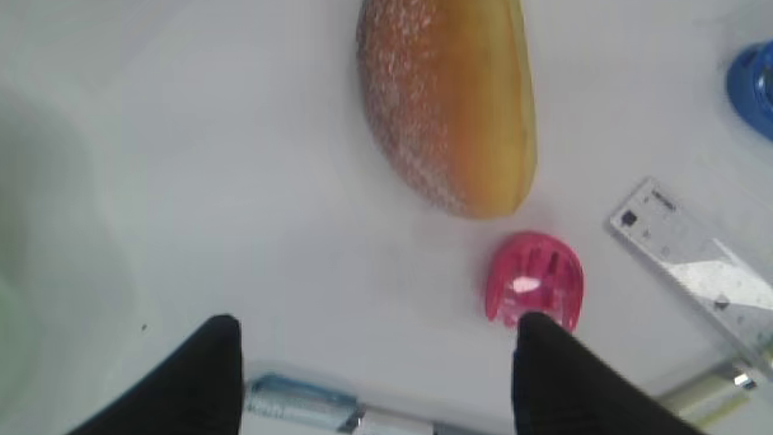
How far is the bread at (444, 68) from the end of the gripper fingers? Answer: Roughly 118 millimeters.
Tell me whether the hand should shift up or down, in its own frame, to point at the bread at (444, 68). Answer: Up.
